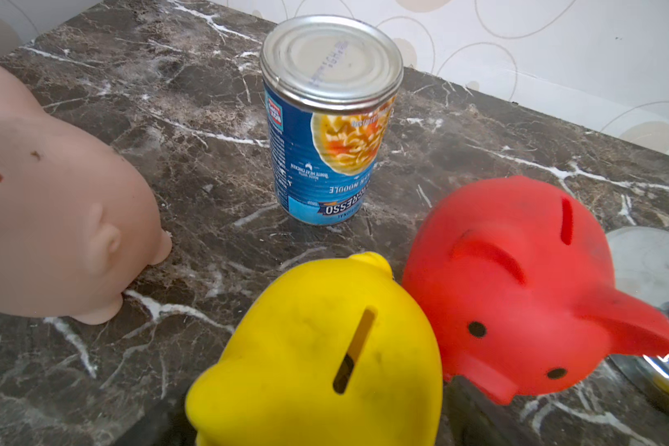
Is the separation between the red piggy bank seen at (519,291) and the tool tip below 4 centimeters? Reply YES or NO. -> NO.
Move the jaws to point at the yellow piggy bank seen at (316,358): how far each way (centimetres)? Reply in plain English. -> To face the yellow piggy bank seen at (316,358) head-on, the hand should translate 0.3 centimeters to the left and 1.2 centimeters up.
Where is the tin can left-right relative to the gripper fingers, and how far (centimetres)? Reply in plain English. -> The side offset from the fingertips to the tin can works out to 0.1 centimeters to the right.
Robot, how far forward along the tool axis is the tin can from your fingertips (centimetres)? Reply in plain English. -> Measured along the approach axis, the fingertips are short of the tin can by 9.8 centimeters.
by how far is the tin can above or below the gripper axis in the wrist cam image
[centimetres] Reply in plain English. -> Relative to where the jaws point in the wrist view, the tin can is 7.4 centimeters up.
